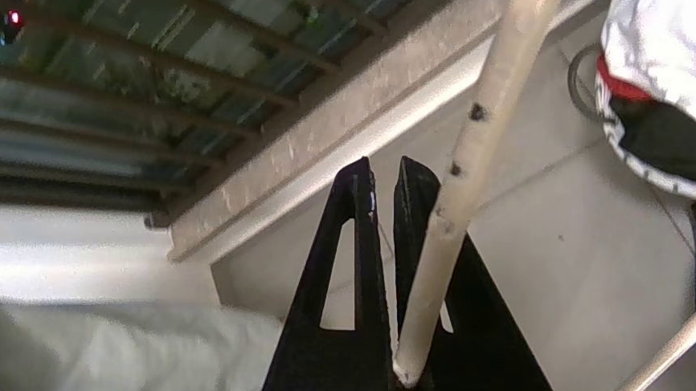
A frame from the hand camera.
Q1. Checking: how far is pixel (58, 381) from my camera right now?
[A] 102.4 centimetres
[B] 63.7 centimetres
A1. B

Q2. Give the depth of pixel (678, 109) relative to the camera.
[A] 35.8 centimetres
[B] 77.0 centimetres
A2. B

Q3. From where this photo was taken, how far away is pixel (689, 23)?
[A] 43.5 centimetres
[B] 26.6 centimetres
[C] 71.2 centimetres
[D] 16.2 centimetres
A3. C

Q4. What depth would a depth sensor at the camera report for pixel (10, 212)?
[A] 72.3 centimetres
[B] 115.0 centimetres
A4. B

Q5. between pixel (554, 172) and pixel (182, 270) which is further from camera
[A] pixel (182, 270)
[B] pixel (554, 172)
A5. A

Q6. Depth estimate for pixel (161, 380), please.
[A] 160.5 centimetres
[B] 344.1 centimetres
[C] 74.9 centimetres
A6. C

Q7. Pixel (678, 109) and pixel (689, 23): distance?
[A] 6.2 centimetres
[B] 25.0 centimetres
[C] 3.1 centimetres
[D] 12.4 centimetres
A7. D

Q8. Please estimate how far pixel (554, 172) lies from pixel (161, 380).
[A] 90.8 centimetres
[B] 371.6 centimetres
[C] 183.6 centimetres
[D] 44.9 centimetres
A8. A

